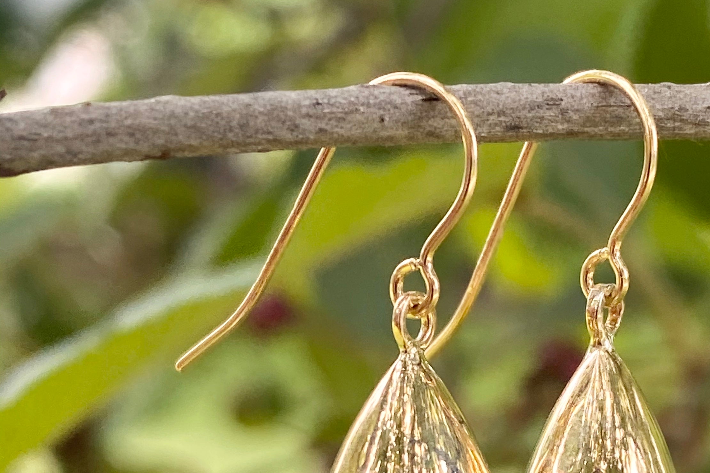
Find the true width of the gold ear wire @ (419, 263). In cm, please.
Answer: Close to 1.2 centimeters.
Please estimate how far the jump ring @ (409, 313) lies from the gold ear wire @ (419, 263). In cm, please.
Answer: Around 0.3 centimeters.
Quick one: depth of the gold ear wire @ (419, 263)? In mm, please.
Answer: The gold ear wire @ (419, 263) sits about 87 millimeters away.
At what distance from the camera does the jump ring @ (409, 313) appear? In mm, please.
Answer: Maybe 88 millimeters.
